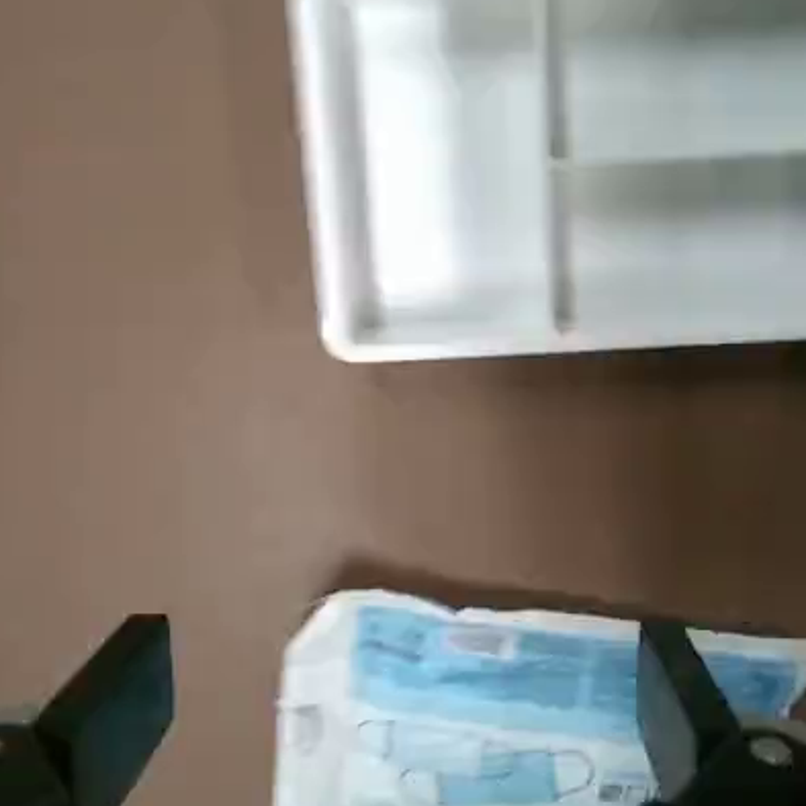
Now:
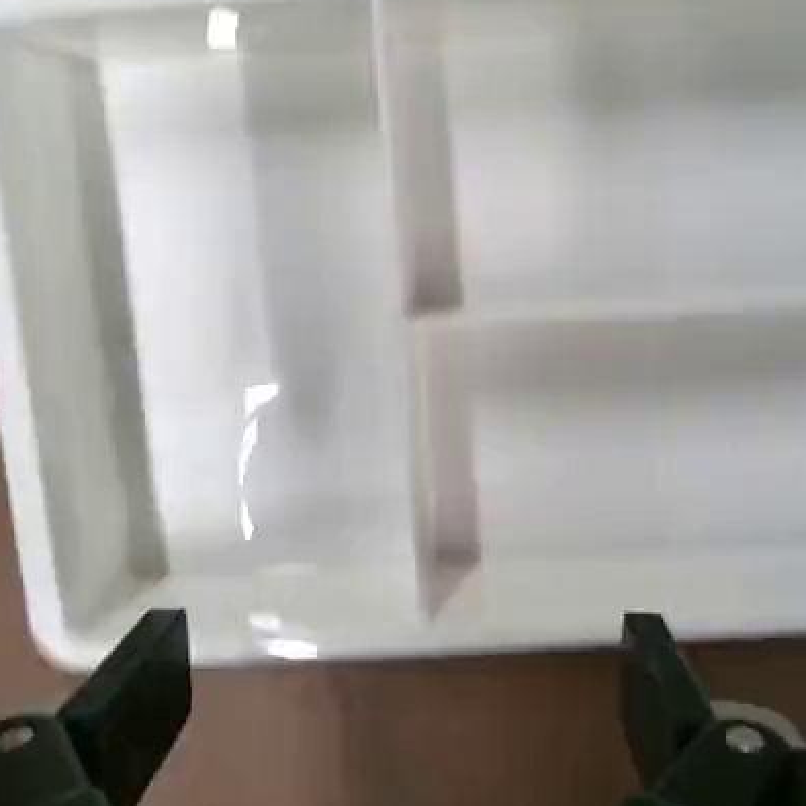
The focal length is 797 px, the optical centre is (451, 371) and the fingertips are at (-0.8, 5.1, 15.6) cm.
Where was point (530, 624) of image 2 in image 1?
[617, 336]
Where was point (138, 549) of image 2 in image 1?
[369, 312]
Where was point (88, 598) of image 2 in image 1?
[354, 329]
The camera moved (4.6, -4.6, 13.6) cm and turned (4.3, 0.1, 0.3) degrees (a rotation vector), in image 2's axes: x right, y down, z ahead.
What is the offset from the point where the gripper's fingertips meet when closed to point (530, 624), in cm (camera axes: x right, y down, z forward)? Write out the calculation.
Same point in image 1: (617, 336)
Lens distortion: small
Without the rotation = (617, 336) rotated by (-4.3, -0.1, -0.3) degrees = (615, 395)
Parallax in y = 395 - 624 = -229 px
Pixels from centre = 395 - 371 = 24 px
Depth = (focal length * move down - pixels from centre * move ahead) / parallax = (797 * (-4.6) - 24 * 13.6) / (-229) = (-3666.2 - 326.4) / (-229) = -3992.6 / (-229) = 17.4 cm
Right of the camera = (x - centre x) * depth / focal length = (530 - 451) * 17.4 / 797 = 1.7 cm
Down from the camera = (y - centre y) * depth / focal length = (624 - 371) * 17.4 / 797 = 5.5 cm
From the fingertips = (right, down, depth) - fingertips = (1.7, 5.5, 17.4) - (-0.8, 5.1, 15.6) = (2.5, 0.4, 1.8) cm
If I closed now, would that point be between the fingertips? no
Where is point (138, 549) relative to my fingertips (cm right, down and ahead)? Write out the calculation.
Same point in image 1: (369, 312)
Lens distortion: small
Without the rotation = (369, 312) rotated by (-4.3, -0.1, -0.3) degrees = (368, 372)
Parallax in x = 368 - 138 = 230 px
Pixels from centre = 368 - 451 = -83 px
Depth = (focal length * move right - pixels from centre * move ahead) / parallax = (797 * 4.6 - (-83) * 13.6) / 230 = (3666.2 - (-1128.8)) / 230 = 4795 / 230 = 20.8 cm
Right of the camera = (x - centre x) * depth / focal length = (138 - 451) * 20.8 / 797 = -8.2 cm
Down from the camera = (y - centre y) * depth / focal length = (549 - 371) * 20.8 / 797 = 4.6 cm
From the fingertips = (right, down, depth) - fingertips = (-8.2, 4.6, 20.8) - (-0.8, 5.1, 15.6) = (-7.4, -0.5, 5.2) cm
If I closed now, would that point be between the fingertips? no
